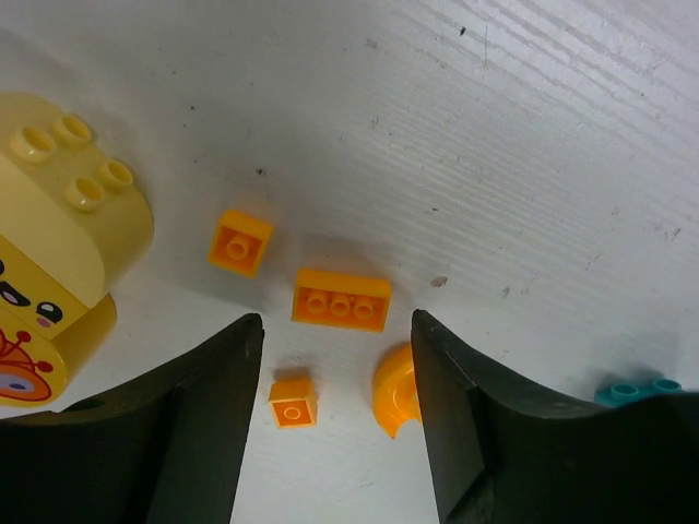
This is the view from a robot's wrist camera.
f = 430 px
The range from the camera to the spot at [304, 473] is 202mm.
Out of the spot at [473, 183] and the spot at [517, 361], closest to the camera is the spot at [473, 183].
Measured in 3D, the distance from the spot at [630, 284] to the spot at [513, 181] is 61mm.
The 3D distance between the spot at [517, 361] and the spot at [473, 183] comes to 76mm.
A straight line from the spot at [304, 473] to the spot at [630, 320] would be 154mm long.
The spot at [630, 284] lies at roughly 151mm from the camera.
